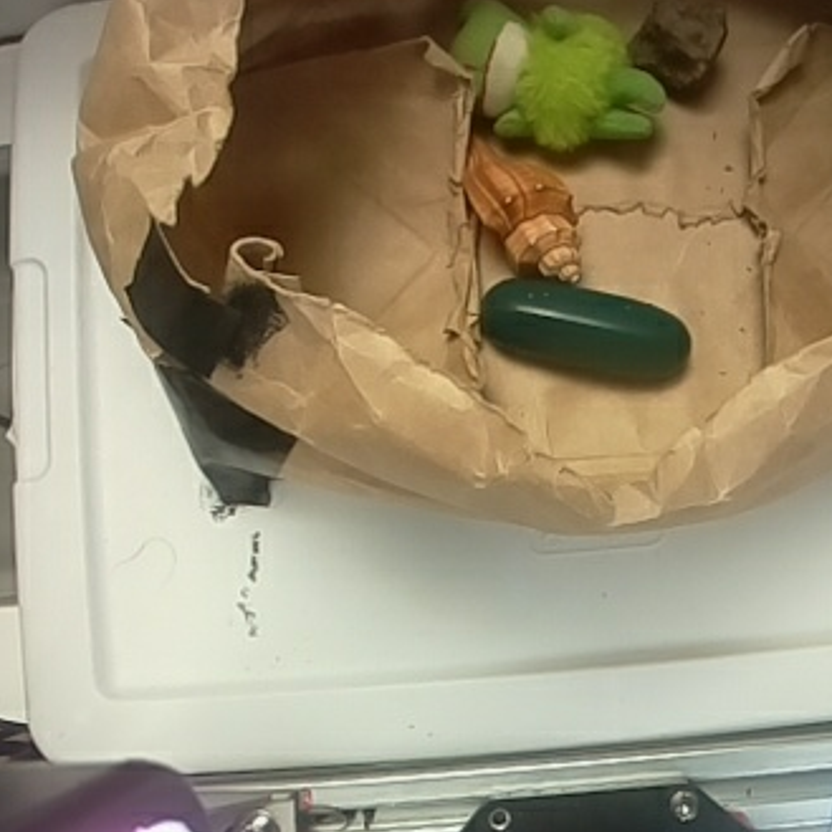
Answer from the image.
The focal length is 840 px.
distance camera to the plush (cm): 28
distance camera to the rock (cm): 28
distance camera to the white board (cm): 28
